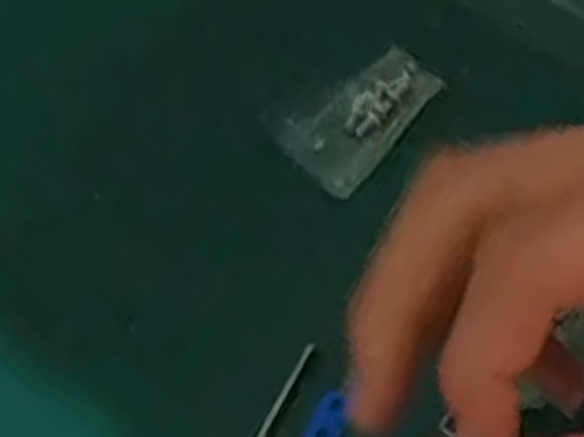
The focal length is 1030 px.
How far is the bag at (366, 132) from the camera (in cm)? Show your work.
Opposite edges: (411, 55), (302, 170)
Actual size ≈ 5.4 cm
Size in the image = sqrt((411 - 302)^2 + (170 - 55)^2) = 158 px
Distance from the camera = focal length * actual size / size in the image = 1030 * 5.4 / 158 = 35.2 cm
